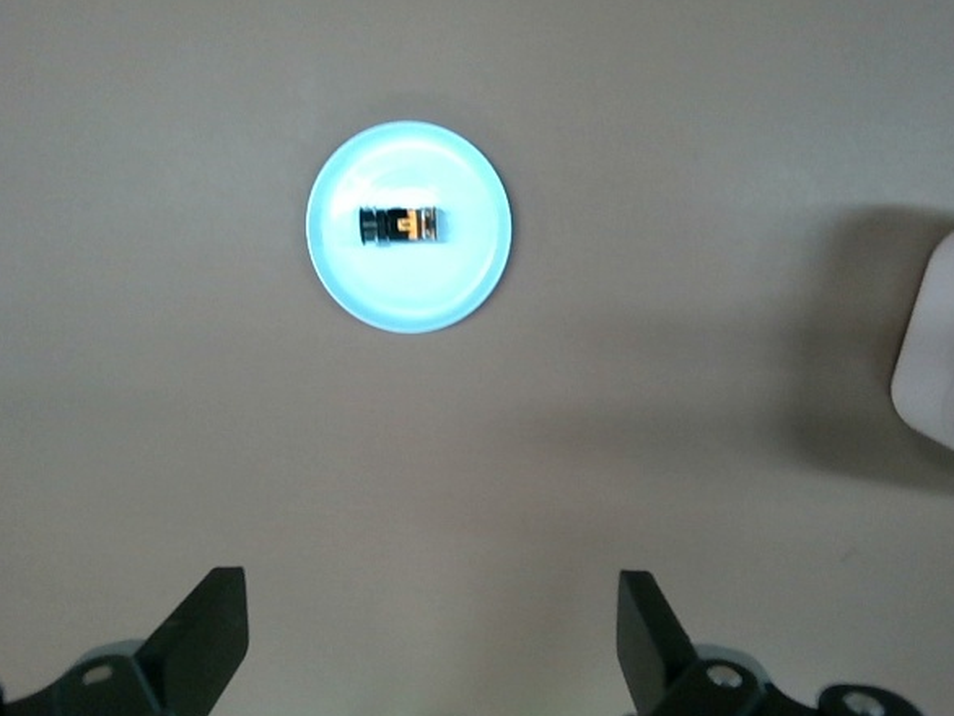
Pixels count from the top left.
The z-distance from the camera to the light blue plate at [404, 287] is 586 millimeters.
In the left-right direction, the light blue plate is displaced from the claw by 53 millimeters left.
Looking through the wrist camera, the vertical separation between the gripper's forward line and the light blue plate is 98 millimeters up.
